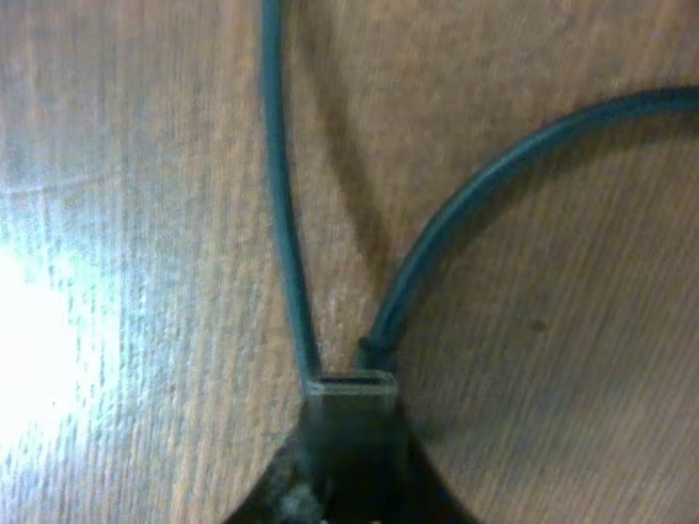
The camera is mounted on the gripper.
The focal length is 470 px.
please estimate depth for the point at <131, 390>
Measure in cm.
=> 9.1
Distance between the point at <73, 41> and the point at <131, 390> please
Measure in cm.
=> 6.1
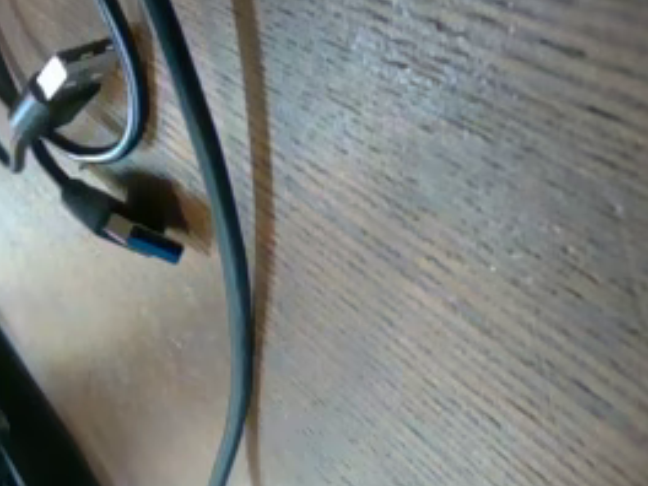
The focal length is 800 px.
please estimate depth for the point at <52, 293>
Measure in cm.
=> 29.4
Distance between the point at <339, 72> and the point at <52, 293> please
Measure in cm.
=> 22.6
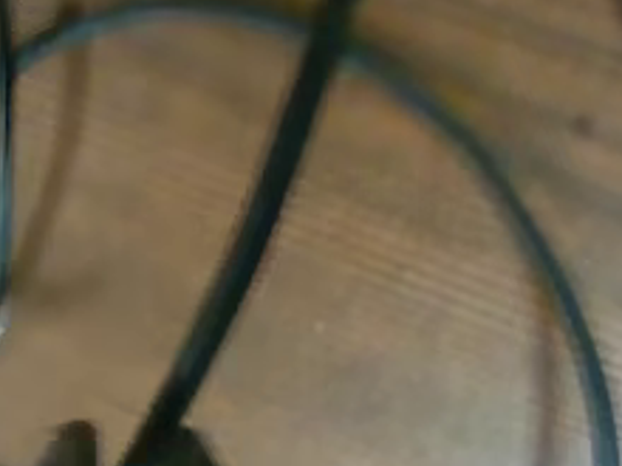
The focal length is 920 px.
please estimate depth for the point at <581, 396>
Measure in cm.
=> 18.1
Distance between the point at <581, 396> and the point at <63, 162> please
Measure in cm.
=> 10.4
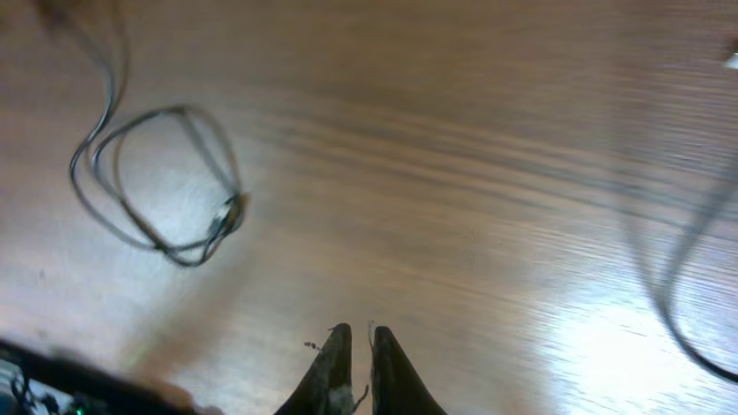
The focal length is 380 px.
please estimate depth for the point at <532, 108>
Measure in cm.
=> 19.6
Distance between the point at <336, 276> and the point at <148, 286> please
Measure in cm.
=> 19.7
